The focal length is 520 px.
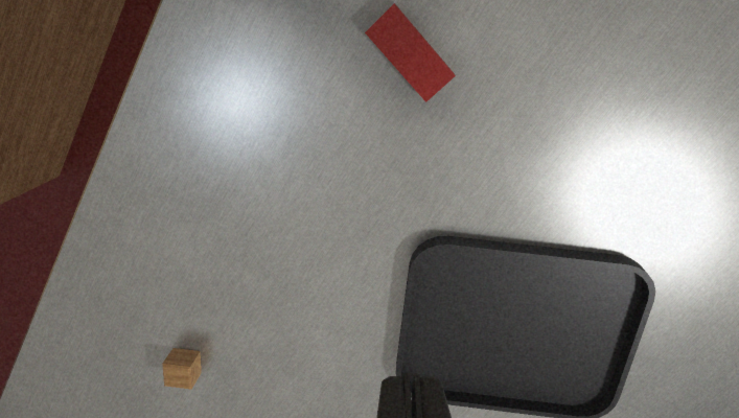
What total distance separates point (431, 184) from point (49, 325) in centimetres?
34.7

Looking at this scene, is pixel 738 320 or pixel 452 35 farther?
pixel 738 320

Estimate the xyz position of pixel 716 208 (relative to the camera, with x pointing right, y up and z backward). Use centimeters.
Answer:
(24.2, 0.0, -35.6)

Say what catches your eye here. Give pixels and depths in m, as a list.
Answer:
- block (410, 52): 0.324 m
- tray (523, 325): 0.401 m
- cube (182, 368): 0.419 m

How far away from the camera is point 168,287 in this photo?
419 mm

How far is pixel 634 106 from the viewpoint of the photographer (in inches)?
13.23

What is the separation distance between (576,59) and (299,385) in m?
0.335

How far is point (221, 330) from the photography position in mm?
431

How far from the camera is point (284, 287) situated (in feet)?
1.345

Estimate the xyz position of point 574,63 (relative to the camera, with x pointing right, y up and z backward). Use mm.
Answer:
(131, 93, -330)

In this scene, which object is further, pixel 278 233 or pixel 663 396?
pixel 663 396

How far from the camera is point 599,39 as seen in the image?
1.061ft

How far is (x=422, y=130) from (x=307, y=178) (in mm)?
89

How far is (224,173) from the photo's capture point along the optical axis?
37.8 centimetres

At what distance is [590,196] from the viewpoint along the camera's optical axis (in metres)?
0.361

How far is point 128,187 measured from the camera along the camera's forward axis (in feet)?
1.276

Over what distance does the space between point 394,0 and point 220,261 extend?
23.2 centimetres
